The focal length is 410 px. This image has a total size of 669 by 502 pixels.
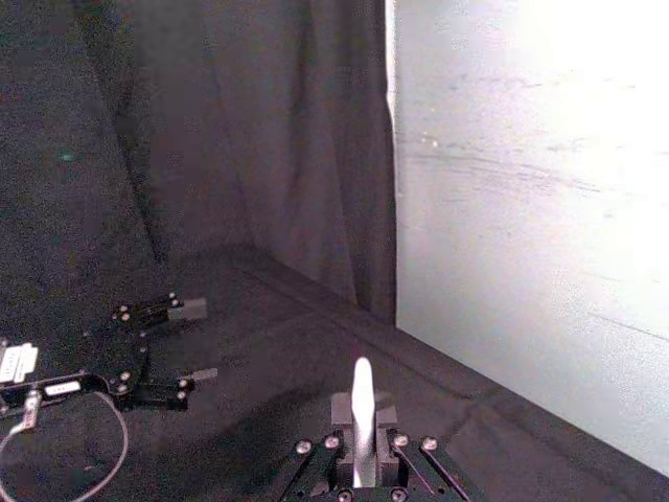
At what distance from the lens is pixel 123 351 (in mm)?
327

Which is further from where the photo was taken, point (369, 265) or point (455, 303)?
point (369, 265)

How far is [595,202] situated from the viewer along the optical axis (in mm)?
581

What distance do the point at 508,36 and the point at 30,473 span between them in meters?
0.775

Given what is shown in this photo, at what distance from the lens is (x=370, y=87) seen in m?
0.764

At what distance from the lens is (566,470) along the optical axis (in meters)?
0.332

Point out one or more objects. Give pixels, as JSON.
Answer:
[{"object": "spoon", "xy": [363, 417]}]

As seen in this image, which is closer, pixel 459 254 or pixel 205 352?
pixel 205 352

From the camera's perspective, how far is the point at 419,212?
33.13 inches

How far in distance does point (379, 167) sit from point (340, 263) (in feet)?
0.750

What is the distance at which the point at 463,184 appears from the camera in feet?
2.433

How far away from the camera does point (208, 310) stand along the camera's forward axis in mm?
608

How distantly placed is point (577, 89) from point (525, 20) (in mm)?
126

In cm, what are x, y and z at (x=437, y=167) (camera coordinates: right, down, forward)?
(19.4, -15.7, 77.3)

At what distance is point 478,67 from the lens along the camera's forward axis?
0.654m

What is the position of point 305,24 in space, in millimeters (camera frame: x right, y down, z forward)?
(-50, -400, 720)

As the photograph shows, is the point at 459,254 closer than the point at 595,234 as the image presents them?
No

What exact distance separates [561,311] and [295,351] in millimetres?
451
